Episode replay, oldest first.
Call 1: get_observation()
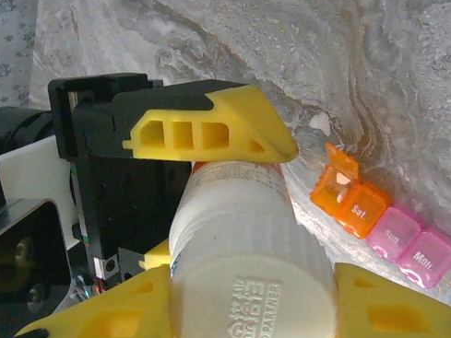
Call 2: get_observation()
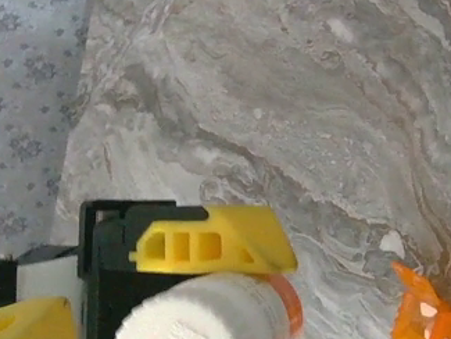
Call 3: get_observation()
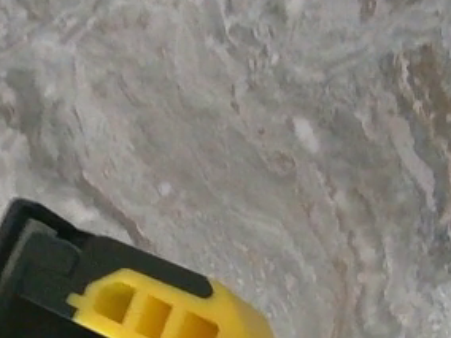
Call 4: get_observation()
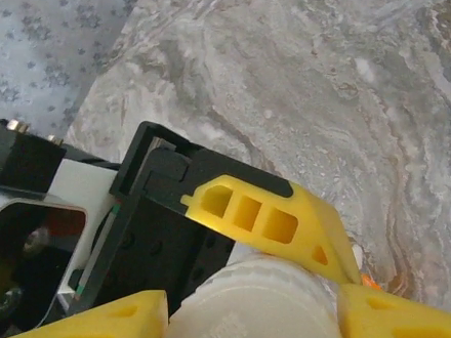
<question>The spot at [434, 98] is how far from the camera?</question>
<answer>339 mm</answer>
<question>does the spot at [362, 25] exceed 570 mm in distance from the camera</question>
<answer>no</answer>
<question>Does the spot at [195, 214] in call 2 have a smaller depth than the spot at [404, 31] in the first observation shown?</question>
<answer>yes</answer>
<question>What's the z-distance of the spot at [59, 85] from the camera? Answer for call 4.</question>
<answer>718 mm</answer>
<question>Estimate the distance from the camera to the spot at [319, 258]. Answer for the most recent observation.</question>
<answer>131 mm</answer>
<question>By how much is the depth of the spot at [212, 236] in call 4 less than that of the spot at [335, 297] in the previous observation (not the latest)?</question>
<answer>205 mm</answer>
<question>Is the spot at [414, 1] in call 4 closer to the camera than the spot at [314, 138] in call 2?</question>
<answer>yes</answer>
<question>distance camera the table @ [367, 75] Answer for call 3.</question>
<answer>440 mm</answer>
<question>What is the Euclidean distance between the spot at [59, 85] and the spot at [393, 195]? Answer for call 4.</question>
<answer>605 mm</answer>
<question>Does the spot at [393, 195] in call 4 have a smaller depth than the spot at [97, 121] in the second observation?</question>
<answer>yes</answer>
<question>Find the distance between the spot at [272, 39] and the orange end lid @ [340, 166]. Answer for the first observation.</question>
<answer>140 mm</answer>
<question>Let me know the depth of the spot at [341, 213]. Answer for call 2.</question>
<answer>438 mm</answer>
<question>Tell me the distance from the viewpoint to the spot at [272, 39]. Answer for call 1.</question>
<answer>330 mm</answer>
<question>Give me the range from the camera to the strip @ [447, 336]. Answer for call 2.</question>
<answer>347 mm</answer>
